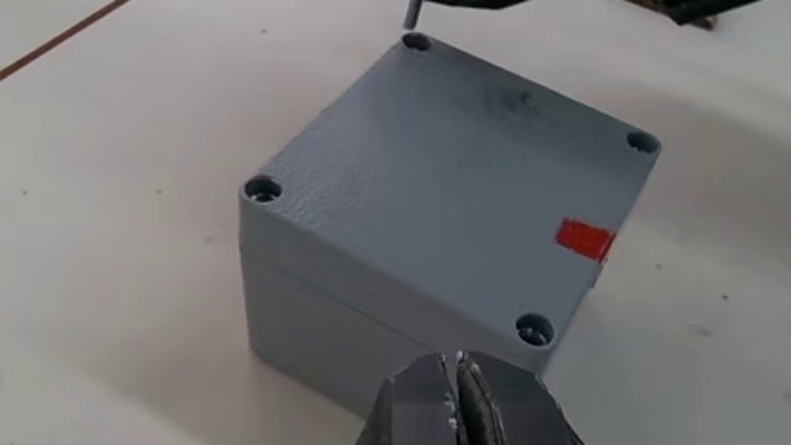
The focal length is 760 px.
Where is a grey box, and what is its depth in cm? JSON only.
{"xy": [446, 209], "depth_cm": 15.7}
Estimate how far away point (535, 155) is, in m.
0.17
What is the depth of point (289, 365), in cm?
18.7
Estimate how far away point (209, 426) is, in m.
0.18
